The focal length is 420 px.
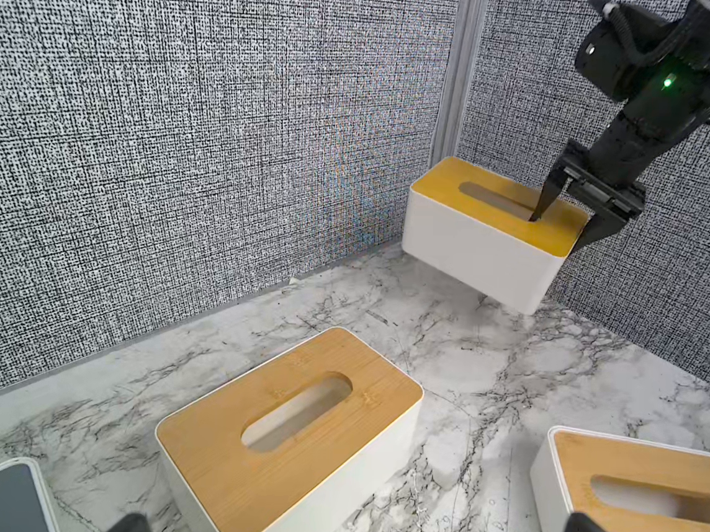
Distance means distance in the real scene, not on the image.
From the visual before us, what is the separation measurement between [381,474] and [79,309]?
41.9 cm

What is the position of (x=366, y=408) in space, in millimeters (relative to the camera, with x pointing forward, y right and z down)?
(354, 10, 118)

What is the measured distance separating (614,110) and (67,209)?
76.1cm

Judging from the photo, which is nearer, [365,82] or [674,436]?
[674,436]

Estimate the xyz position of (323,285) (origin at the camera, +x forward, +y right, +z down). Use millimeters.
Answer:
(683, -51, 33)

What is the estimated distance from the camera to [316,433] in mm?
328

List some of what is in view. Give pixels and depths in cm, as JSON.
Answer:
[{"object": "bamboo-lidded tissue box", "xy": [479, 233], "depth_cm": 50.7}]

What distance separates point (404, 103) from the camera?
2.558 ft

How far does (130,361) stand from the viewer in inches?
19.71

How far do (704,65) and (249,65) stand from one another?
48.3 centimetres

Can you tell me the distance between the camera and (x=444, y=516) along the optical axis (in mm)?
382

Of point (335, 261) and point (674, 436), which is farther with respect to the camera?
point (335, 261)

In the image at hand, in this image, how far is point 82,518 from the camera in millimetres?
345

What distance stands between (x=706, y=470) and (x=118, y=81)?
0.70 m

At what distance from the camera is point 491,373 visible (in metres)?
0.55

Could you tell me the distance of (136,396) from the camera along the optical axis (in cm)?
46.0

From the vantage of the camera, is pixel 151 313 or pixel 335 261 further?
pixel 335 261

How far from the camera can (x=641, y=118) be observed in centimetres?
40.9
